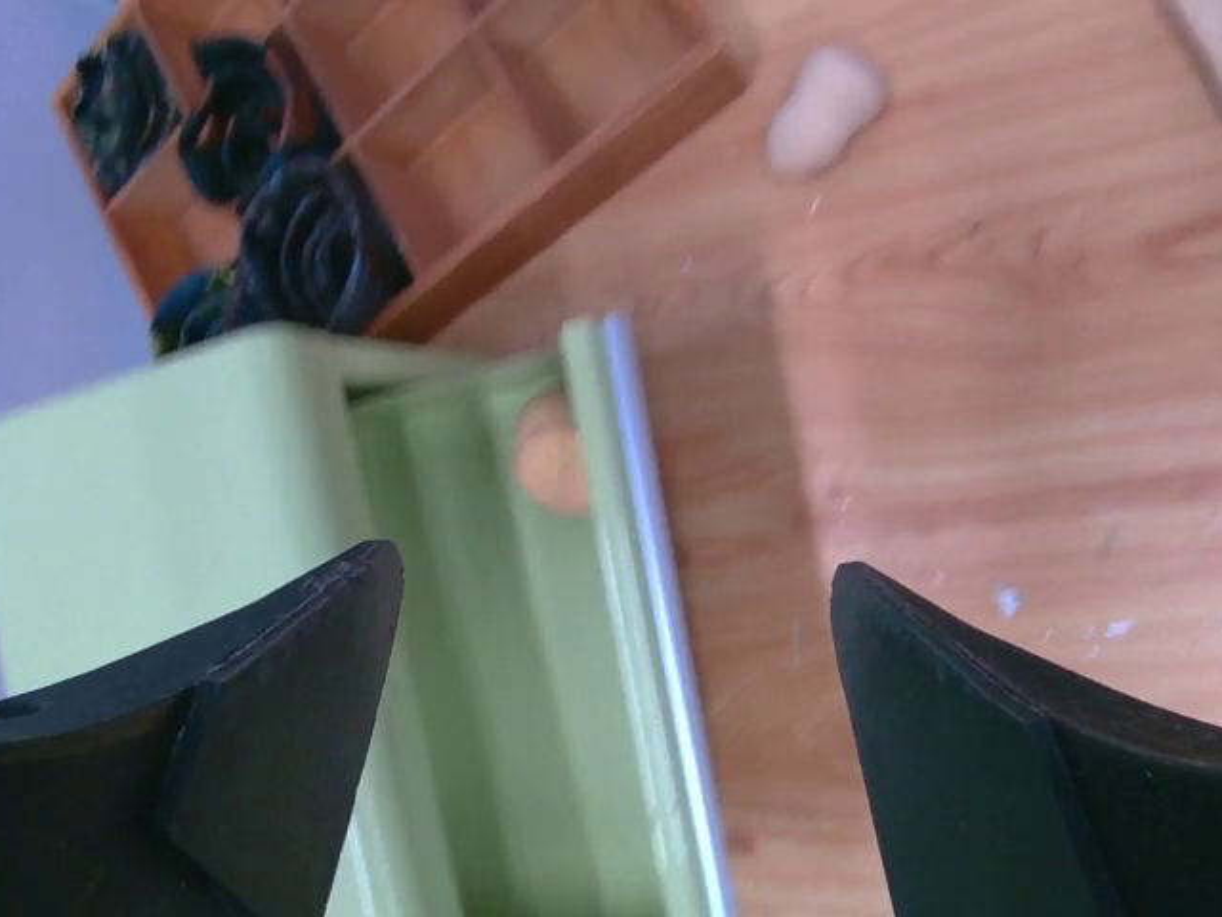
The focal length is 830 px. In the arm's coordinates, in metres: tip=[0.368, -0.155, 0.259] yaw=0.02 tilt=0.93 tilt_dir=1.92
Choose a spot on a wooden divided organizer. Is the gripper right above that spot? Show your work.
Wooden divided organizer: at (583, 106)
Where the gripper would land: (831, 506)
Error right in the picture ≈ -0.124 m
Error up in the picture ≈ 0.196 m
Picture right, in the arm's axes = (cos(yaw), sin(yaw)) = (cos(0.02), sin(0.02)) = (1.000, 0.020)
Picture up, in the arm's axes = (-sin(yaw), cos(yaw)) = (-0.020, 1.000)
Move = error right * picture right + error up * picture up = -0.124 * (1.000, 0.020) + 0.196 * (-0.020, 1.000) = (-0.128, 0.194) m
New position = tip + move = (0.368, -0.155) + (-0.128, 0.194) = (0.240, 0.039) m
Length of the move = sqrt((-0.128)^2 + 0.194^2) = 0.232 m
Lined up (within 0.02 m)? 0.232 >= 0.02, so no
